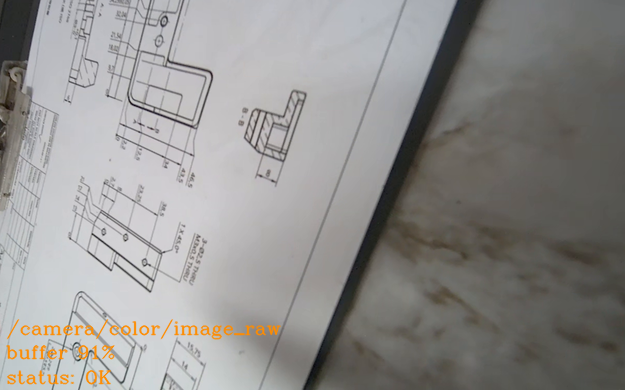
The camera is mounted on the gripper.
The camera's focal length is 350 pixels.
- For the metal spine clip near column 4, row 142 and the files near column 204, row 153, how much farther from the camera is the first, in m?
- 0.057 metres
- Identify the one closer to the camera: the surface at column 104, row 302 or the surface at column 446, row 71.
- the surface at column 446, row 71
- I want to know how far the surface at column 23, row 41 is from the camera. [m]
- 0.181 metres
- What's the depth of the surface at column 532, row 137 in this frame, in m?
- 0.092 metres
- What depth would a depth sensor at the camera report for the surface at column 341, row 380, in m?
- 0.101 metres
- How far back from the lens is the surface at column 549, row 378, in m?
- 0.086 metres
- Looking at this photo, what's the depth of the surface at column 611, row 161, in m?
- 0.087 metres
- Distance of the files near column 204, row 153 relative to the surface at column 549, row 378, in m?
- 0.113 metres
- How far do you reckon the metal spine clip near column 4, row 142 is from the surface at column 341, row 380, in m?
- 0.230 metres
